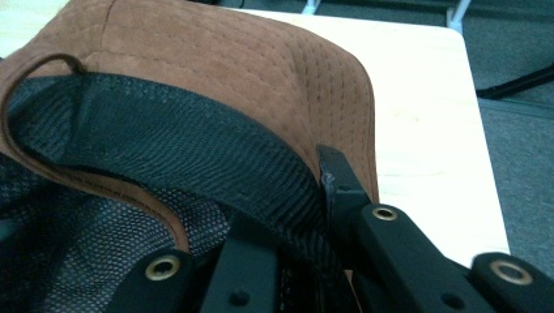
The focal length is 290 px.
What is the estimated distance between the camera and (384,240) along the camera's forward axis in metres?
0.062

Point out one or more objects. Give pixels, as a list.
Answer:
- black inner band (196, 157)
- thin brown cord (132, 193)

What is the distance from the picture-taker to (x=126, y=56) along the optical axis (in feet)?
0.291

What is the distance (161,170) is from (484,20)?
1933 mm

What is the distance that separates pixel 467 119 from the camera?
0.288m

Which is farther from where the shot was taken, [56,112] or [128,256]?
[128,256]

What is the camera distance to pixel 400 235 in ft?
0.209

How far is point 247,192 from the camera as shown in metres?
0.070

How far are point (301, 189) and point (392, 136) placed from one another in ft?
0.758

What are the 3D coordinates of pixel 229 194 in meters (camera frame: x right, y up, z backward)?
(-0.011, -0.009, -0.068)

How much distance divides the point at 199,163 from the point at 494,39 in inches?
70.12

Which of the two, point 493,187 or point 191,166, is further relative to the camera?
point 493,187

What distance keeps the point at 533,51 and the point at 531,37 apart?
0.122 metres

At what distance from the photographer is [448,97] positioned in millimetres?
308

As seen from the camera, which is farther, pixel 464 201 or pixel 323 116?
pixel 464 201

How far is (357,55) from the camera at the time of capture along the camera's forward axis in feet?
1.177

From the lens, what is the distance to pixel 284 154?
81 millimetres

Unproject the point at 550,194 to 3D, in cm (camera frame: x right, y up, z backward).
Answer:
(87.0, -12.3, -89.7)
